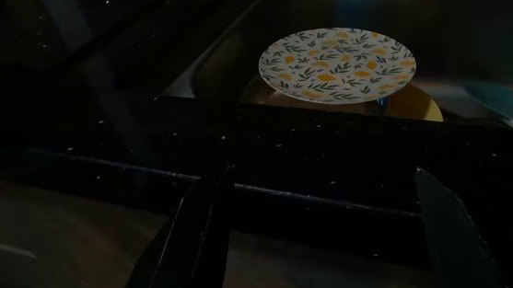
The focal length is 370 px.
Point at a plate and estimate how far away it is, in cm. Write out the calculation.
Pixel: (324, 65)
Opposite edges: (259, 65), (415, 65)
Size in pixels = 415 - 259 = 156 px
Real size ≈ 18.8 cm
Distance = focal length · real size / size in pixels = 370 · 18.8 / 156 = 44.6 cm
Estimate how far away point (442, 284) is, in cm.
9.0
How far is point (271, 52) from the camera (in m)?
0.49
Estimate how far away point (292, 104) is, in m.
0.42
